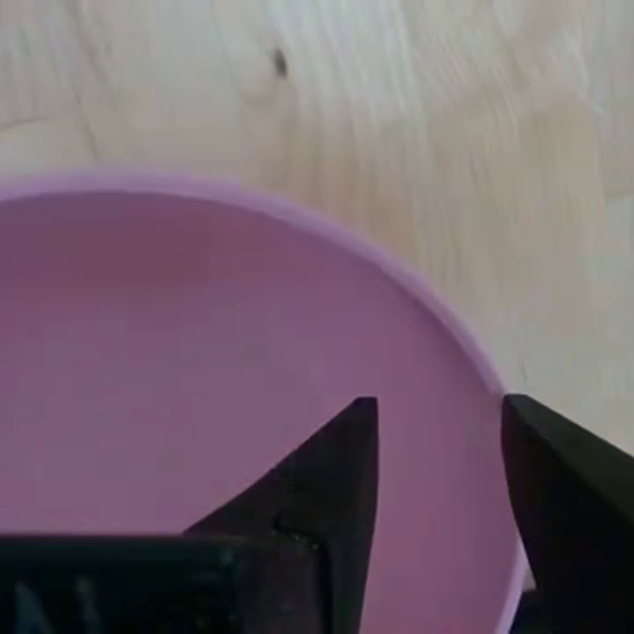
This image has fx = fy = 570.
Input: Please report the distance between the fingertips and the pink bowl at x=134, y=368. Use cm.
Output: It measures 9.3 cm.
